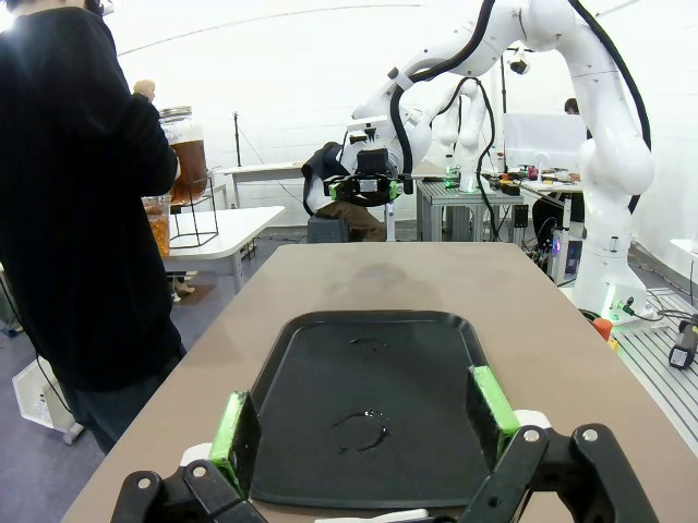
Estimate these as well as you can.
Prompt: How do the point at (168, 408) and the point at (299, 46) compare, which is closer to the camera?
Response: point at (168, 408)

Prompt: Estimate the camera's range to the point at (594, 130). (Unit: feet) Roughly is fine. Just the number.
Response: 2

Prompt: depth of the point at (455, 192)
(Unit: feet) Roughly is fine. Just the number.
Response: 8

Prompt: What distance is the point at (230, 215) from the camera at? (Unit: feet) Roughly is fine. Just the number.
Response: 4

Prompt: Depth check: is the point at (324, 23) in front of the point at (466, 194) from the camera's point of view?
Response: No.

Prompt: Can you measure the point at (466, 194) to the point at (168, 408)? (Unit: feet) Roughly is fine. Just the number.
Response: 8

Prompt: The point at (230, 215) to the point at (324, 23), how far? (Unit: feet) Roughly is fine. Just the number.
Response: 10

